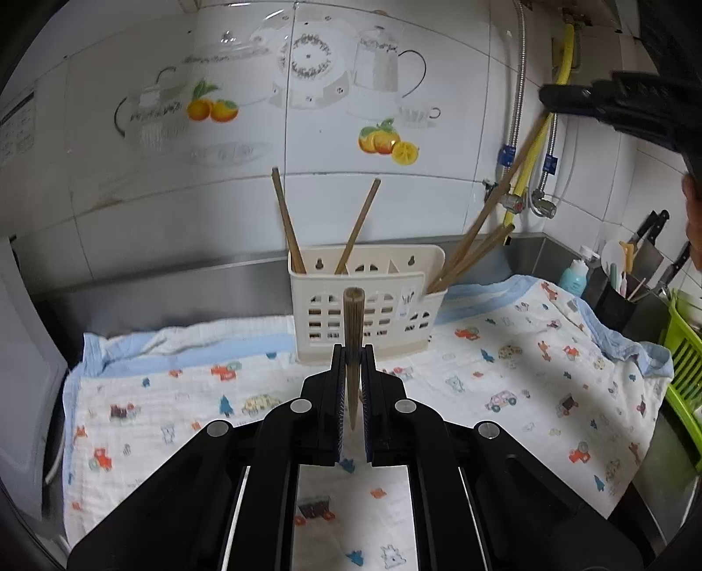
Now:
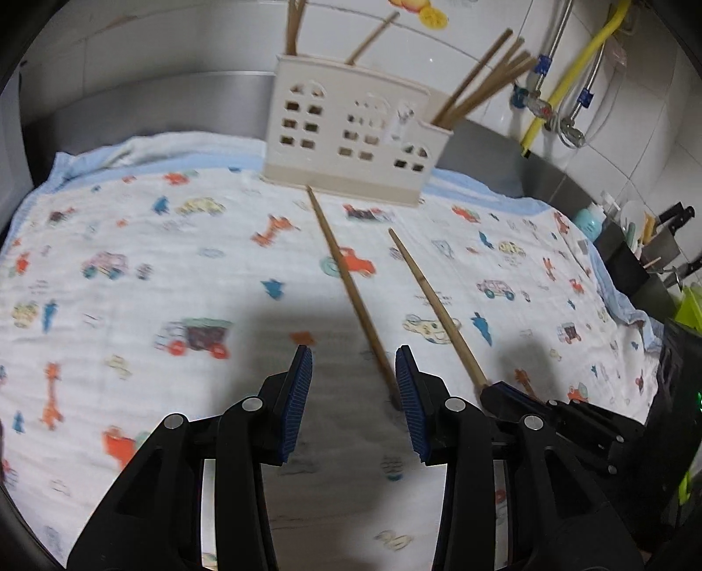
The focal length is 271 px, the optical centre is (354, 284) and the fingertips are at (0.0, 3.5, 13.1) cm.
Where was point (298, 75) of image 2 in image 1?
[313, 289]
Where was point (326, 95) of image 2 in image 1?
[341, 300]
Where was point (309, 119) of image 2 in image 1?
[331, 319]
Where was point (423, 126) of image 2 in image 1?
[424, 298]
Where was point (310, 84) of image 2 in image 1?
[325, 294]
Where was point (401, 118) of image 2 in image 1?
[405, 300]
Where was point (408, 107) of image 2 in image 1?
[410, 290]
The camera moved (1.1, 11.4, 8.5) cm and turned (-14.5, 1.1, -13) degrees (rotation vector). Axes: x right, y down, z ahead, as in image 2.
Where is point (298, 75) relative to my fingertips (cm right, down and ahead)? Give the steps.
Match in image 1: (313, 289)
Lens distortion: too large to triangulate
Estimated depth ≈ 18.8 cm
Right of the camera ≈ -5.0 cm
Down from the camera ≈ -18.9 cm
Offset = (right, down, depth) - fingertips = (-5.0, -18.9, 18.8) - (0.0, 3.5, 13.1) = (-5.0, -22.4, 5.7) cm
Would closing now pinch that exact spot? no
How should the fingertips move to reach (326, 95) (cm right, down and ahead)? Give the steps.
Match in image 1: (341, 300)
Lens distortion: too large to triangulate
Estimated depth ≈ 20.6 cm
Right of the camera ≈ -2.5 cm
Down from the camera ≈ -17.4 cm
Offset = (right, down, depth) - fingertips = (-2.5, -17.4, 20.6) - (0.0, 3.5, 13.1) = (-2.5, -20.9, 7.5) cm
Would closing now pinch that exact spot? no
